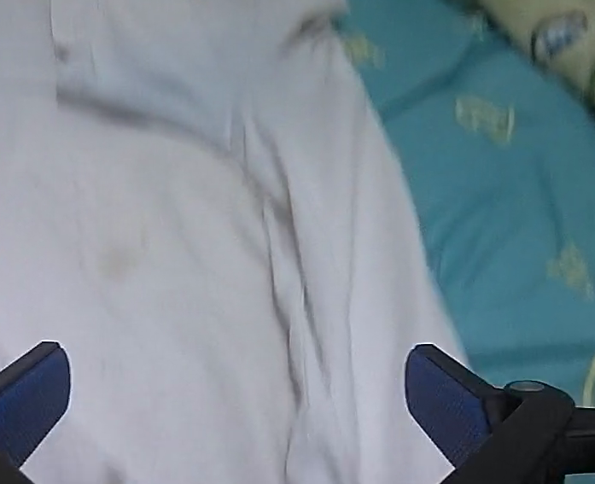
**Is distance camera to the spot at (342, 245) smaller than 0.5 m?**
Yep.

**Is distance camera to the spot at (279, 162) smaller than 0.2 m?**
Nope.

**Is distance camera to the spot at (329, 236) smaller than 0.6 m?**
Yep.

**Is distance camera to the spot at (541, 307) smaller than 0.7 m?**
Yep.

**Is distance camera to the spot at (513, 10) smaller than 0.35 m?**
Nope.

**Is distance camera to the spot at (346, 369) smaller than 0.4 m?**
Yep.

